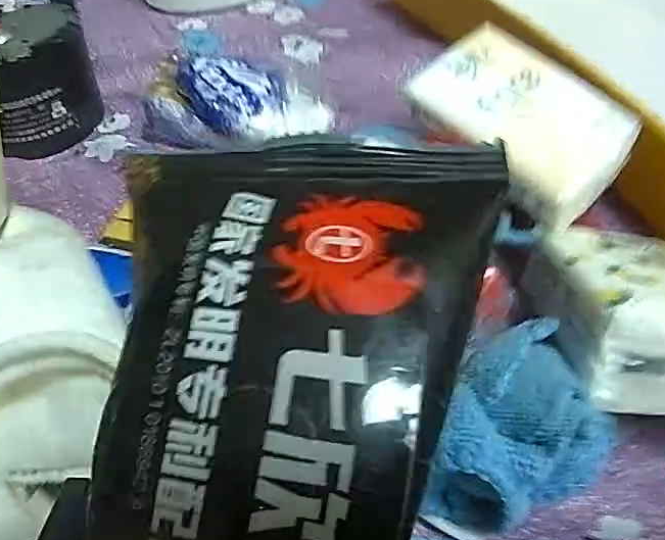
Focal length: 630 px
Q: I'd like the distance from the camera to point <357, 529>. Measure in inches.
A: 3.4
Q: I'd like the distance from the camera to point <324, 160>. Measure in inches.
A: 4.6
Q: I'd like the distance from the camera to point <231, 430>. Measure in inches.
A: 3.7
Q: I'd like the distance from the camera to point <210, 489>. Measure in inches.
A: 3.5
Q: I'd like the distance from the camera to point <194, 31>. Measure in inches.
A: 13.4
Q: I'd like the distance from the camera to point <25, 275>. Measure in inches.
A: 5.4
